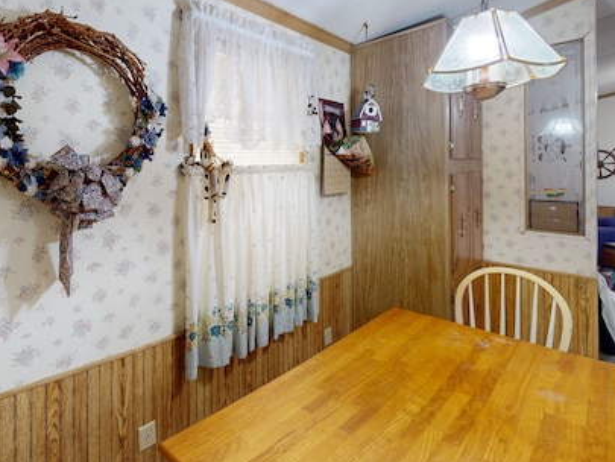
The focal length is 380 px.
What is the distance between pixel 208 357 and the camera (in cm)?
184

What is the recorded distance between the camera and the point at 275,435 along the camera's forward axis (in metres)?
1.04

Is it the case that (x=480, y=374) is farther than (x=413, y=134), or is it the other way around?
(x=413, y=134)

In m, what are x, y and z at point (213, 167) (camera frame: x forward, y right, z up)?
(1.82, -0.47, 0.31)

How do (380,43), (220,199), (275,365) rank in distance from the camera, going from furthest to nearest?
1. (380,43)
2. (275,365)
3. (220,199)

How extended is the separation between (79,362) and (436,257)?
7.08 feet

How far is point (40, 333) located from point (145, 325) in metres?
0.42

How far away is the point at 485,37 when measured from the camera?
3.95ft

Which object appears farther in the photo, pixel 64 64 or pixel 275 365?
pixel 275 365

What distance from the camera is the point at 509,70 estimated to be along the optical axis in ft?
4.90

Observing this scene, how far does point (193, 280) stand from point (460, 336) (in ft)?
3.94

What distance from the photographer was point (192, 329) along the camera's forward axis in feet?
5.78

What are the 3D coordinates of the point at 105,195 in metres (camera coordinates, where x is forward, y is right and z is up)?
(1.31, -0.74, 0.13)

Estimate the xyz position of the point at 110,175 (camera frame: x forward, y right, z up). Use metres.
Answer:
(1.33, -0.73, 0.20)

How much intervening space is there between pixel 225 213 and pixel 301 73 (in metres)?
1.04

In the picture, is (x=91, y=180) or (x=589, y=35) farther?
(x=589, y=35)

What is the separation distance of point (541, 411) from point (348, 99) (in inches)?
91.0

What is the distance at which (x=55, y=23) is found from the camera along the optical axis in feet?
4.02

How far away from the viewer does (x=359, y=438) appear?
1047mm

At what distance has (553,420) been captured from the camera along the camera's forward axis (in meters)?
1.17

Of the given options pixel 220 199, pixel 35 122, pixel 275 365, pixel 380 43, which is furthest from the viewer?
pixel 380 43

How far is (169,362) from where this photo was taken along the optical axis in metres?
1.75

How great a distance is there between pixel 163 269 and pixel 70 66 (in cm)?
90
